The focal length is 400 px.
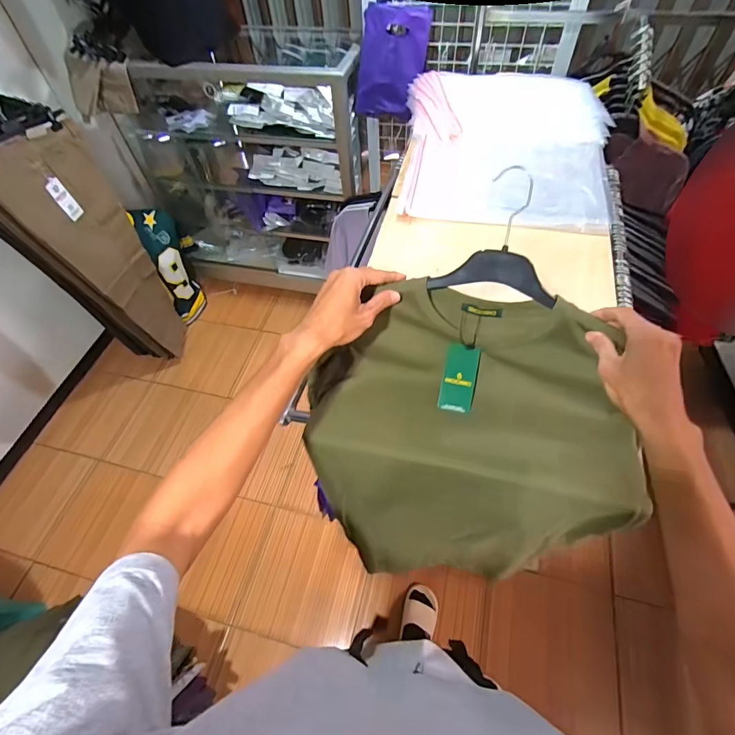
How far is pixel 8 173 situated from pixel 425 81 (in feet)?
3.68

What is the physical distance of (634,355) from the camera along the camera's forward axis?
419 mm

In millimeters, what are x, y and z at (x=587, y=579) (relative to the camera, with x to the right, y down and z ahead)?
(711, 684, 1303)

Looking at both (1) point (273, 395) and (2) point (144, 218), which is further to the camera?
(2) point (144, 218)

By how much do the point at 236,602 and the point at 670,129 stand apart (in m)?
1.90

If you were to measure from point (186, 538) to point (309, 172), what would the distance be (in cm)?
151.0

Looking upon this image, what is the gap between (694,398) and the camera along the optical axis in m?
1.71

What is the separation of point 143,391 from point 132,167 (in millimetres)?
937

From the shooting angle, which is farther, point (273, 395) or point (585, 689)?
point (585, 689)

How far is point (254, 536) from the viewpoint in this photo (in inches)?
57.85

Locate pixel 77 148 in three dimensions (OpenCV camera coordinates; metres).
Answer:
(-0.880, -0.664, 1.225)

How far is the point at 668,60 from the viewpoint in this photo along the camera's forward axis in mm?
1937

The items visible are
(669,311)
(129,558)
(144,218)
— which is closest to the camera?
(129,558)

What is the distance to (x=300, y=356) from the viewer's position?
447 mm

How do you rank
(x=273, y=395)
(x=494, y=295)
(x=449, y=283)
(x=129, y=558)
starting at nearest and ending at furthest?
(x=129, y=558)
(x=273, y=395)
(x=449, y=283)
(x=494, y=295)

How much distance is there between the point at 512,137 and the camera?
3.038 ft

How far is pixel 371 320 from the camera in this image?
0.49 metres

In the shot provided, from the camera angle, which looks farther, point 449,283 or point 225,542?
point 225,542

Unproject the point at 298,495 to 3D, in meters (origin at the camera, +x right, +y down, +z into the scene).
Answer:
(-0.261, 0.483, 1.522)

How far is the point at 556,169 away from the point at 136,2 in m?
1.32

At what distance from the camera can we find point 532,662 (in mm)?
1219

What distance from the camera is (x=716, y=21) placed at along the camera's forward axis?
177.5 centimetres

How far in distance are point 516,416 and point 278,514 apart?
46.63 inches
